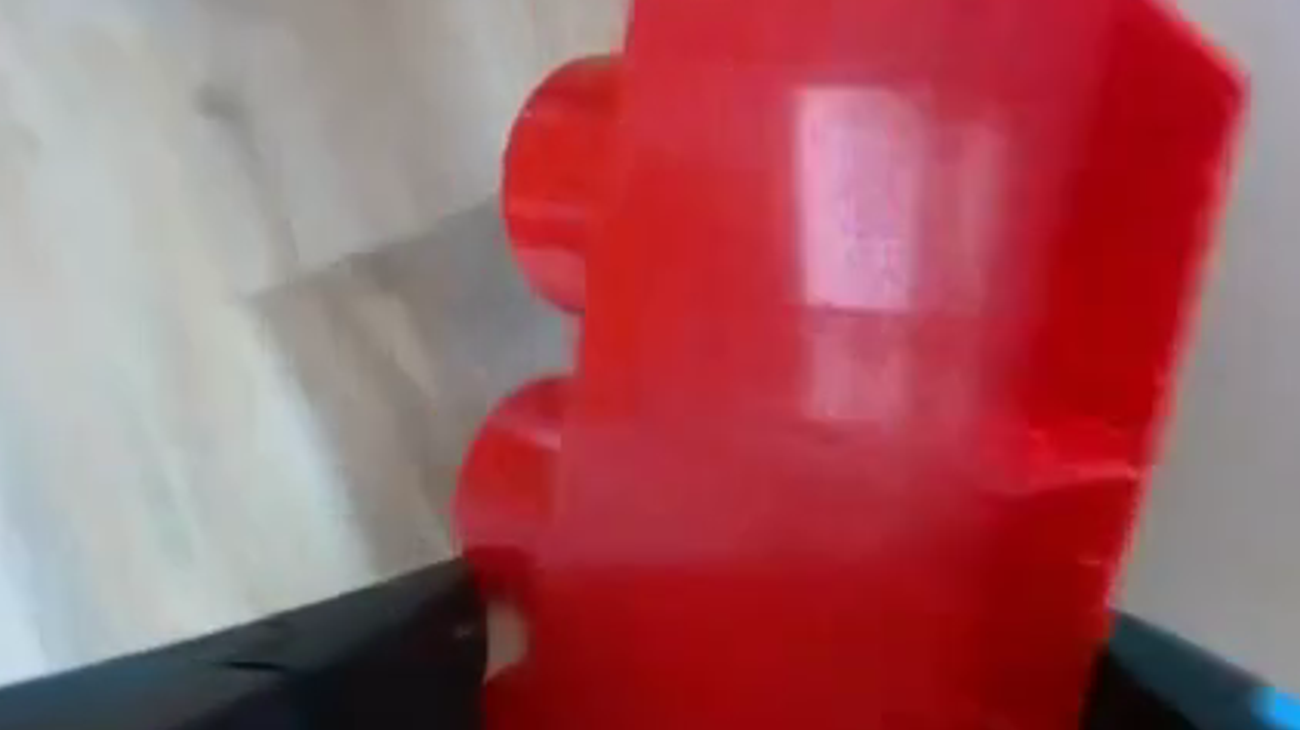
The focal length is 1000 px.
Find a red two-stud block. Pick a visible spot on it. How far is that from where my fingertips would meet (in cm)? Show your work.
Where the fingertips would meet: pixel (737, 611), depth: about 11.0 cm
Red two-stud block: pixel (864, 198), depth: about 7.2 cm
Ahead = object depth - fingertip depth = 7.2 - 11.0 = -3.8 cm
Right of the fingertips: about 0.6 cm
Down from the fingertips: about -3.6 cm
Total distance = sqrt(ahead^2 + right^2 + down^2) = sqrt((-3.8)^2 + 0.6^2 + (-3.6)^2) = 5.3 cm
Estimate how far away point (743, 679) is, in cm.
7.9
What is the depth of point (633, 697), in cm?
8.4
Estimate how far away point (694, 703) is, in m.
0.08
